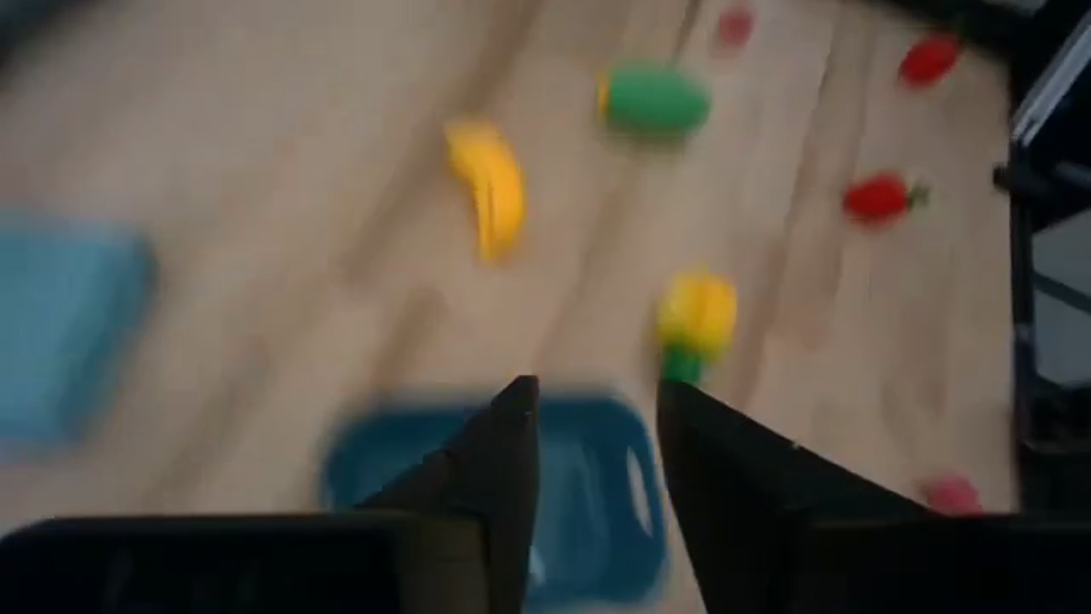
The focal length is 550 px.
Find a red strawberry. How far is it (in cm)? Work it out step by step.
Location: (929, 58)
Opposite edges: (915, 44), (945, 74)
Span in the image = √((945 − 915)² + (74 − 44)²) = 42 px
Real span ≈ 4.1 cm
Distance from the camera = focal length × real span ÷ span in the image = 550 × 4.1 ÷ 42 = 53.7 cm
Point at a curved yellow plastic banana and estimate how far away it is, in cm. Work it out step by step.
Location: (483, 161)
Opposite edges: (473, 192), (522, 177)
Span in the image = √((522 − 473)² + (192 − 177)²) = 51 px
Real span ≈ 3.3 cm
Distance from the camera = focal length × real span ÷ span in the image = 550 × 3.3 ÷ 51 = 35.6 cm
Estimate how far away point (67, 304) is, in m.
0.282
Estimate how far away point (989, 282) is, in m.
0.454
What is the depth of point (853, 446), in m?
0.366
